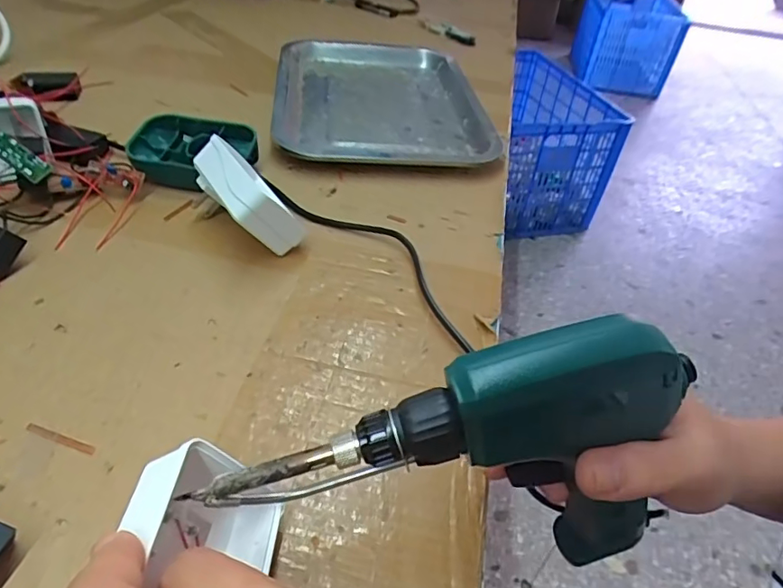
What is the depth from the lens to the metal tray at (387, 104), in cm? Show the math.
Edge pixels: (270, 132), (503, 143)
True size across the view ~ 24.8 cm
Apparent size = sqrt((503 - 270)**2 + (143 - 132)**2) = 233 px
Focal length ~ 530 px
Depth = focal length * true size / apparent size = 530 * 24.8 / 233 = 56.4 cm
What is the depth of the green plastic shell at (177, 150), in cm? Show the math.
Edge pixels: (126, 144), (257, 162)
True size across the view ~ 10.4 cm
Apparent size = sqrt((257 - 126)**2 + (162 - 144)**2) = 132 px
Depth = focal length * true size / apparent size = 530 * 10.4 / 132 = 41.8 cm
